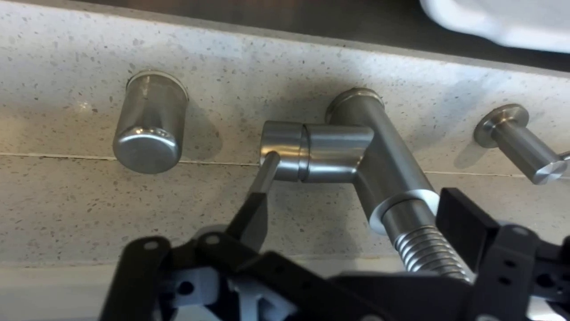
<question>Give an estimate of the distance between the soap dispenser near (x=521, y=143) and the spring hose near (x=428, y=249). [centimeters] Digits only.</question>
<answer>19.7</answer>
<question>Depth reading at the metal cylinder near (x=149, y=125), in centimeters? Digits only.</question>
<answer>20.7</answer>
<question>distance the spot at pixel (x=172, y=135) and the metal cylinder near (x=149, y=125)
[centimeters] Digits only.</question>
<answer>1.5</answer>
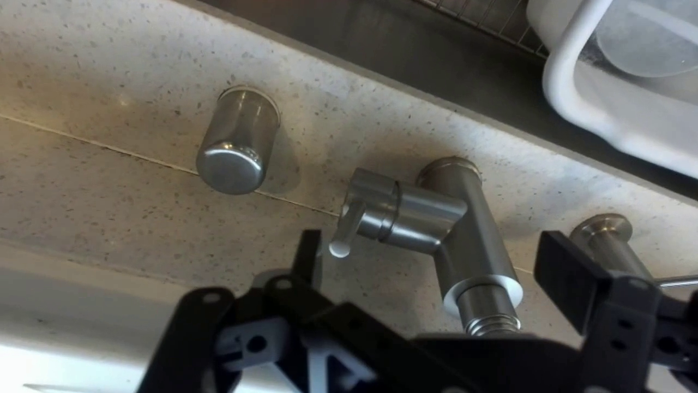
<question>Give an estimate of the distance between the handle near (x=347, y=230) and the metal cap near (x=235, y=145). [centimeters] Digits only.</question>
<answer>8.4</answer>
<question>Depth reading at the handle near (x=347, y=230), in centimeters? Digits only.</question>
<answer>22.0</answer>
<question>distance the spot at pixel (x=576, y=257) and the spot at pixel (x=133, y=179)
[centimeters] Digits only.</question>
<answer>29.0</answer>
